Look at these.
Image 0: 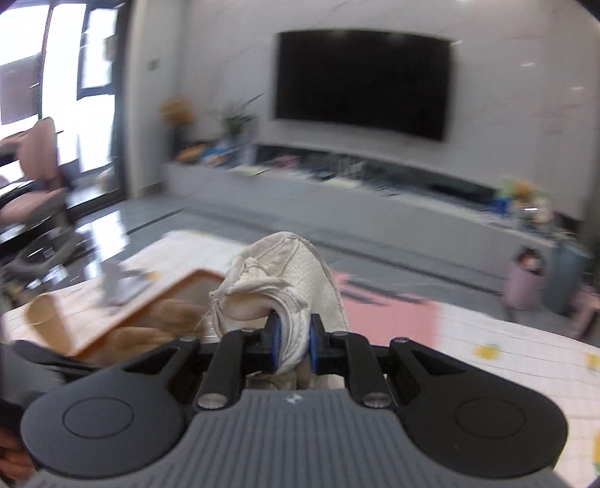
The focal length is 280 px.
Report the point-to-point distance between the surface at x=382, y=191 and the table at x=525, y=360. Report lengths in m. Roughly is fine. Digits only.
1.4
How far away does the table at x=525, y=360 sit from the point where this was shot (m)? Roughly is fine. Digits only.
0.4
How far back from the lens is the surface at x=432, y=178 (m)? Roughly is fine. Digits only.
1.6
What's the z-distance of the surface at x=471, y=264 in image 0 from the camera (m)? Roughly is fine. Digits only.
1.4
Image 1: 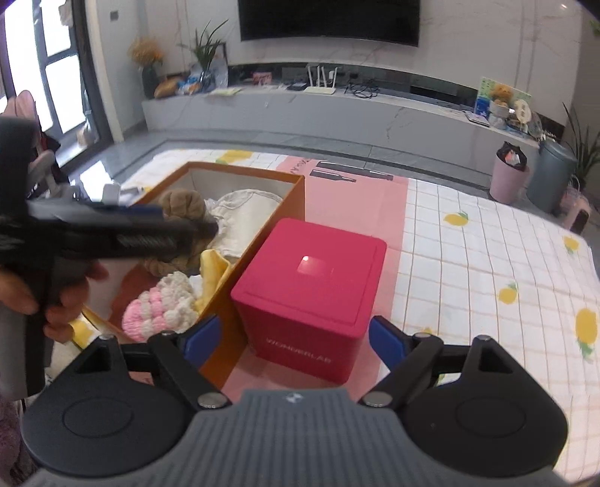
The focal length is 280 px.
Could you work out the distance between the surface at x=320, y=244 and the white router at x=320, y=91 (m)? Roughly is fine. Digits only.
1.6
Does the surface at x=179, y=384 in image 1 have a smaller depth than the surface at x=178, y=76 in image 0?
yes
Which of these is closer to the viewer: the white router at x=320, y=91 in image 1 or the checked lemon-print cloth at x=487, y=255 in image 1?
checked lemon-print cloth
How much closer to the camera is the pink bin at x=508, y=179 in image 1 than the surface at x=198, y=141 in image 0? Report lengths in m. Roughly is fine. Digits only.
1.2
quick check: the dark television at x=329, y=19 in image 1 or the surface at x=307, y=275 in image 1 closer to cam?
surface at x=307, y=275 in image 1
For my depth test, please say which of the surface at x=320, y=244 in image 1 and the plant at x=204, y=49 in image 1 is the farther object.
plant at x=204, y=49 in image 1
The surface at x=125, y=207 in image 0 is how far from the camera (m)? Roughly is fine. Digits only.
2.0
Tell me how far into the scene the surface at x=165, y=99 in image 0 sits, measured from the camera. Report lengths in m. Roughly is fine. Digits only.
2.1
